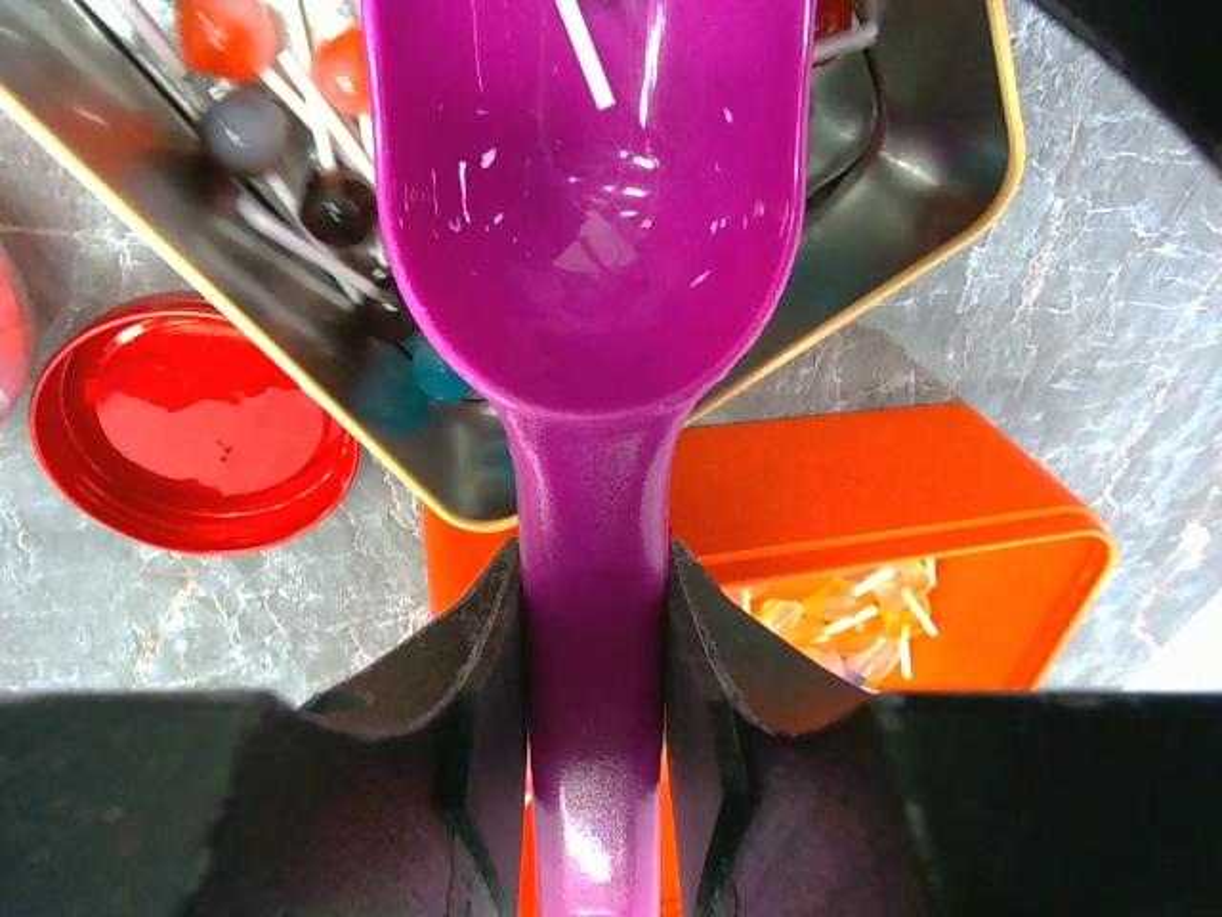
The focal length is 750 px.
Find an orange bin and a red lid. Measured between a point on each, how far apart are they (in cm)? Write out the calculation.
Orange bin: pixel (778, 501), depth ≈ 18.9 cm
Red lid: pixel (172, 430), depth ≈ 17.2 cm
Gap across the image ≈ 14.5 cm
Depth gap = 18.9 − 17.2 = 1.7 cm
Straight-line distance = √(gap across the image² + depth gap²) = √(14.5² + 1.7²) = 14.6 cm
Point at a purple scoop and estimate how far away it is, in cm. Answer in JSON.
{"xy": [592, 163], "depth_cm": 11.2}
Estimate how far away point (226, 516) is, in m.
0.184
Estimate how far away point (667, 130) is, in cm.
10.9
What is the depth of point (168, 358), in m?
0.161
